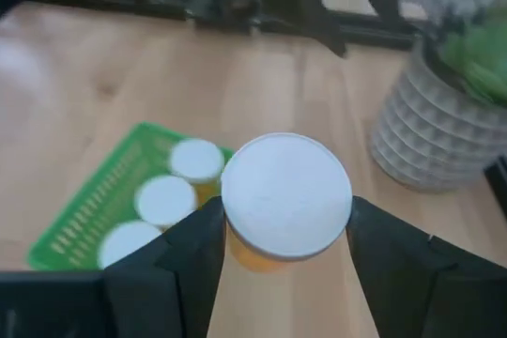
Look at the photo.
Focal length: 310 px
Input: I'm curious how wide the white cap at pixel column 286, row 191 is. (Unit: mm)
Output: Approximately 45 millimetres
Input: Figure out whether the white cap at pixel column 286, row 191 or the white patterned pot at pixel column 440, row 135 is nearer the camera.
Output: The white cap
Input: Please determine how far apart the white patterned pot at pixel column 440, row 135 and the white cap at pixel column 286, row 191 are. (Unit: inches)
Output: Approximately 9.9 inches
